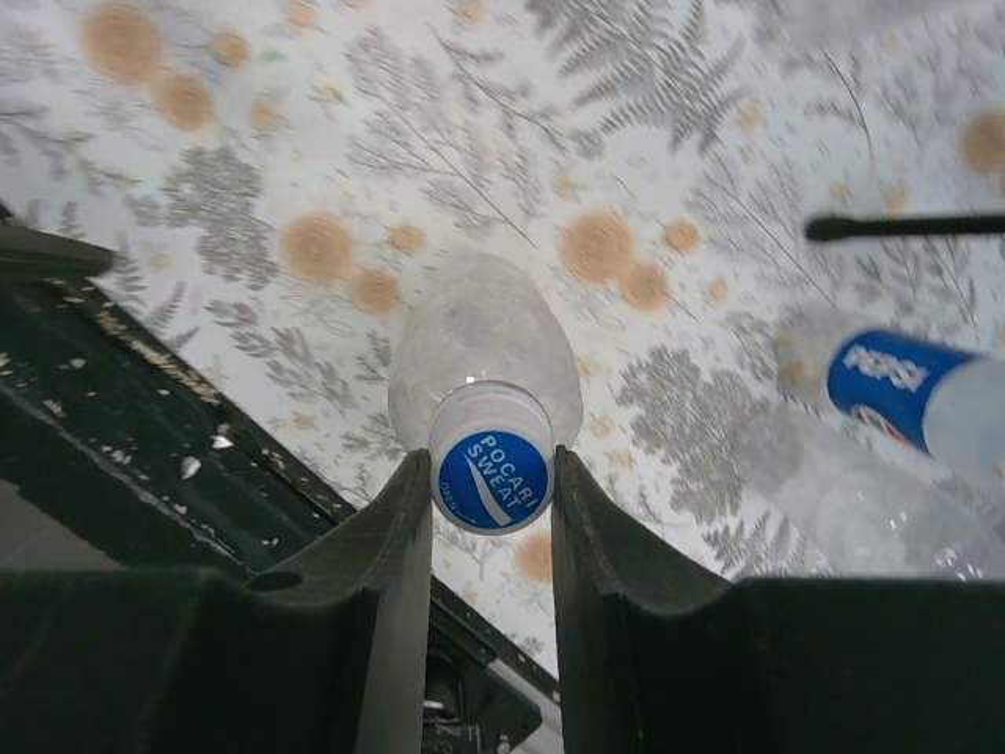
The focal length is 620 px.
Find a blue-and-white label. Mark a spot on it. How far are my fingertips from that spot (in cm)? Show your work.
Where the fingertips would meet: pixel (497, 463), depth ≈ 14.9 cm
Blue-and-white label: pixel (884, 376), depth ≈ 31.4 cm
Ahead = object depth − fingertip depth = 31.4 − 14.9 = 16.5 cm
Right of the fingertips ≈ 19.7 cm
Down from the fingertips ≈ -2.3 cm
Distance = √(ahead² + right² + down²) = √(16.5² + 19.7² + (-2.3)²) = 25.8 cm
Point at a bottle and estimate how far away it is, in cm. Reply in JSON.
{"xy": [482, 385], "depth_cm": 15.3}
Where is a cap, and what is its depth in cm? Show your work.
Location: (490, 431)
Edge pixels: (491, 382), (491, 534)
Apparent size = 534 − 382 = 152 px
Actual size ≈ 3.6 cm
Depth = focal length × actual size / apparent size = 620 × 3.6 / 152 = 14.7 cm
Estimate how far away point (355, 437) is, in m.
0.41
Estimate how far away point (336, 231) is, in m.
0.37
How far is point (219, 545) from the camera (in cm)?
41.9
